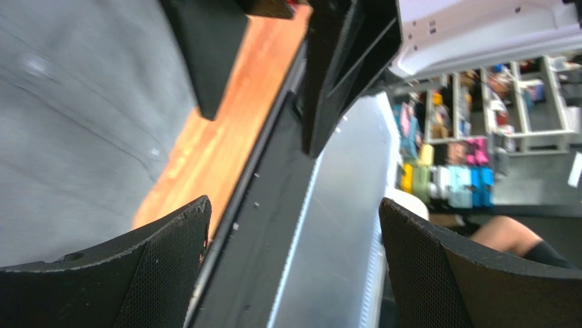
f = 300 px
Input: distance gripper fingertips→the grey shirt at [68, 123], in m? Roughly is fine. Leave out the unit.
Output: 0.16
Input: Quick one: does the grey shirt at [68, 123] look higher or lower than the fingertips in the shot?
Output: higher
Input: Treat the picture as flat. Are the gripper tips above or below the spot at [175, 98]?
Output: below
